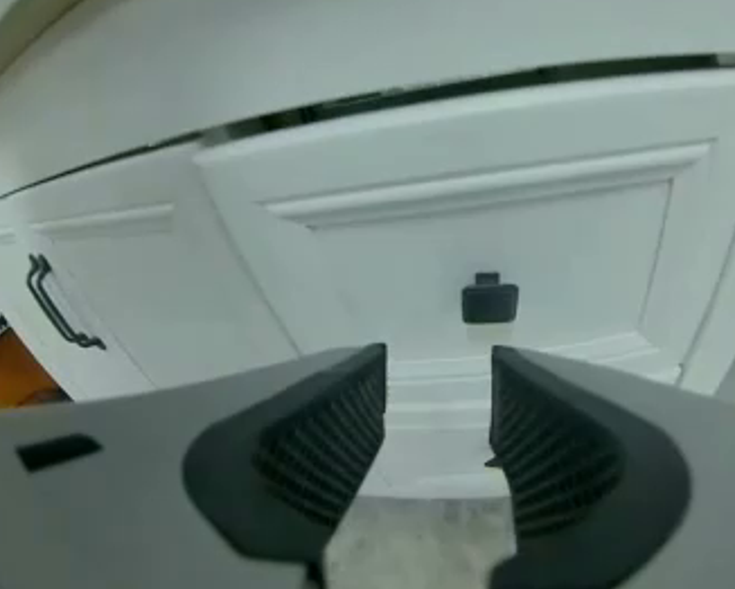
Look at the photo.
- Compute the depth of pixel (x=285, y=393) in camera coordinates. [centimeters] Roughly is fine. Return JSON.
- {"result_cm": 9}
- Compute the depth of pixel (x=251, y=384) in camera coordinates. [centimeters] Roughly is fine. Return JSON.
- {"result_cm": 9}
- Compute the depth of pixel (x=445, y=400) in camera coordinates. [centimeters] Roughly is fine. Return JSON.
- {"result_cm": 28}
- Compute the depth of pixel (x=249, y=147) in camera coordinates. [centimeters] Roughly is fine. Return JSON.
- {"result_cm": 16}
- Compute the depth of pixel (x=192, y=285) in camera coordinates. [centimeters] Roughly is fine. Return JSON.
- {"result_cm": 25}
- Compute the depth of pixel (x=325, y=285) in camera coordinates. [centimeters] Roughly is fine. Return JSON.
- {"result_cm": 21}
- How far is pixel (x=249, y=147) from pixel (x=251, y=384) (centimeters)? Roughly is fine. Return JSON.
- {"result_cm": 12}
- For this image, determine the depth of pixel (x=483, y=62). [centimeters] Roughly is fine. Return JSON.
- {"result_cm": 10}
